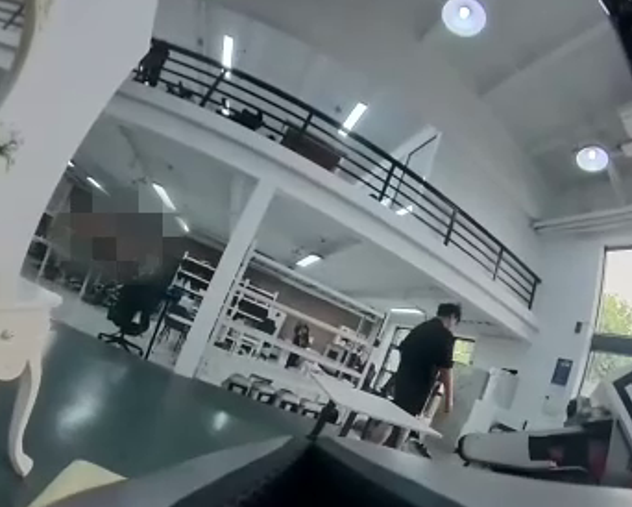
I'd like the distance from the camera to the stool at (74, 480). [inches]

approximately 15.9 inches

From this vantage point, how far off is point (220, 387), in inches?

approximately 112.2 inches

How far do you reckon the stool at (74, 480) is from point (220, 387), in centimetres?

approximately 268.7 centimetres

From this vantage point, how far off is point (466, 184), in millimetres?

approximately 4841 millimetres

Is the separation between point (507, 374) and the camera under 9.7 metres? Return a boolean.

true

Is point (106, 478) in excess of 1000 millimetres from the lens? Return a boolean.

false

